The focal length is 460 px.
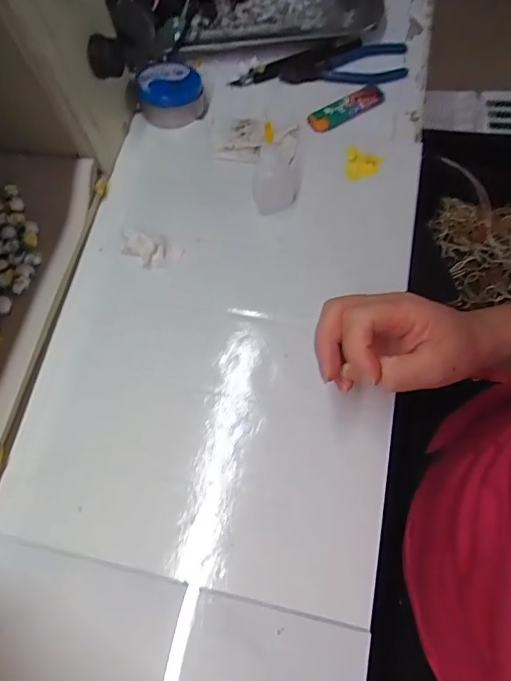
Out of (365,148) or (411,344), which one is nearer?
(411,344)

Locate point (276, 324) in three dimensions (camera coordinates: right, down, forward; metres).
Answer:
(0.017, -0.013, 0.367)

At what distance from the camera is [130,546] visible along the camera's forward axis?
31.8 cm

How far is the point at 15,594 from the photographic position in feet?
1.02

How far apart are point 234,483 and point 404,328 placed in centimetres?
15.7

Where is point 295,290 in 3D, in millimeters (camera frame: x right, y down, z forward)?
(35, -43, 400)

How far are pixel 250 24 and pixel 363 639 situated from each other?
544 mm

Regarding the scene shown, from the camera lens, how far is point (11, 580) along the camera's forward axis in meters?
0.31

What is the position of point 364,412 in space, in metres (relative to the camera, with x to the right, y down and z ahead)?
(0.078, 0.052, 0.333)

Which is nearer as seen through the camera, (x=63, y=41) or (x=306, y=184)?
(x=63, y=41)

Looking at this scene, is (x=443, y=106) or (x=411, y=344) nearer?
(x=411, y=344)

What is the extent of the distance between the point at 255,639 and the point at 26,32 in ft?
1.37

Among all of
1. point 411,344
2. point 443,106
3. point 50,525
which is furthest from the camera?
point 443,106

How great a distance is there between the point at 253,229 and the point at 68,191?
16.2cm

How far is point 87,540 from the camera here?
0.32m

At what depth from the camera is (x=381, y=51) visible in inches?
17.67

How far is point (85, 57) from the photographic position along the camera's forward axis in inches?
13.97

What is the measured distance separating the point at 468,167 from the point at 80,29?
55.1 cm

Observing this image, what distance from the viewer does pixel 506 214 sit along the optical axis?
0.68m

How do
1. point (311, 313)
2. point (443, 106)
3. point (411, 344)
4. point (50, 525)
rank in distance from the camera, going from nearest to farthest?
1. point (411, 344)
2. point (50, 525)
3. point (311, 313)
4. point (443, 106)

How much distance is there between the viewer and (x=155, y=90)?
1.371 feet

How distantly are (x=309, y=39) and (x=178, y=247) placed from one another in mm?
253

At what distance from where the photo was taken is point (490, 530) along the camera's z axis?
299mm
